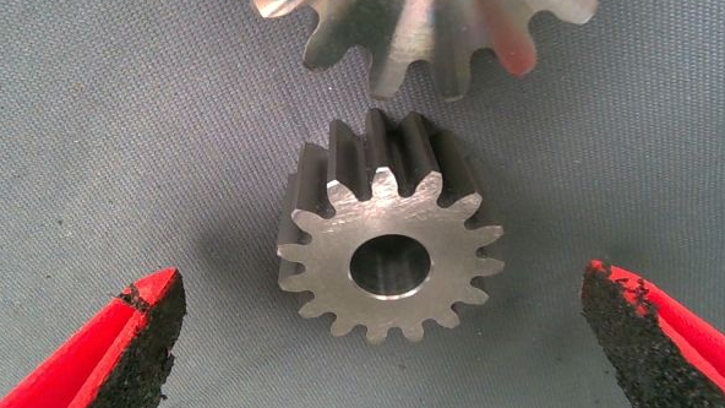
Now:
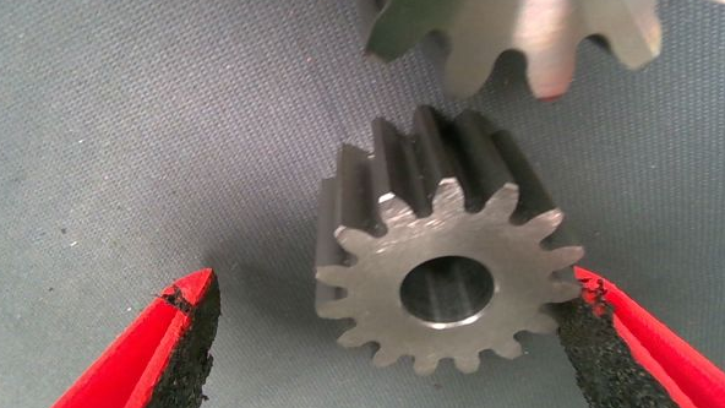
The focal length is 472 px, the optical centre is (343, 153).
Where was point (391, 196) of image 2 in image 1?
[336, 183]
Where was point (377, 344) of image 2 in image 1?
[334, 315]
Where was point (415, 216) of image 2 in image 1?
[357, 199]
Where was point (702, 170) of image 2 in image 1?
[620, 165]
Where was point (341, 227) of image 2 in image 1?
[296, 210]
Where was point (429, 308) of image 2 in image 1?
[377, 283]
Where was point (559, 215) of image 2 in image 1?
[479, 198]
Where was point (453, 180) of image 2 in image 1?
[387, 169]
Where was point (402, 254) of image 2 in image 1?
[349, 233]
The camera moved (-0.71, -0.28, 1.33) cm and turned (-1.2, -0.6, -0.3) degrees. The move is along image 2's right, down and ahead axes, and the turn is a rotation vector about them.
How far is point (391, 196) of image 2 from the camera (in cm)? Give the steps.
Match in image 1: (336, 183)
Lens distortion: small
Without the rotation = (336, 183) rotated by (1.2, 0.6, 0.3) degrees = (341, 173)
Shift in x = 341 - 391 = -50 px
Pixels from centre = 341 - 343 = -2 px
Depth = (focal length * move right - pixels from centre * move ahead) / shift = (472 * (-0.71) - (-2) * 1.33) / (-50) = (-335.12 - (-2.66)) / (-50) = -332.46 / (-50) = 6.6 cm
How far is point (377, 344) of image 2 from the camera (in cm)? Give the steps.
Match in image 1: (334, 315)
Lens distortion: small
Without the rotation = (334, 315) rotated by (1.2, 0.6, 0.3) degrees = (338, 304)
Shift in y = 304 - 344 = -40 px
Pixels from centre = 304 - 153 = 151 px
Depth = (focal length * move down - pixels from centre * move ahead) / shift = (472 * (-0.28) - 151 * 1.33) / (-40) = (-132.16 - 200.83) / (-40) = -332.99 / (-40) = 8.3 cm
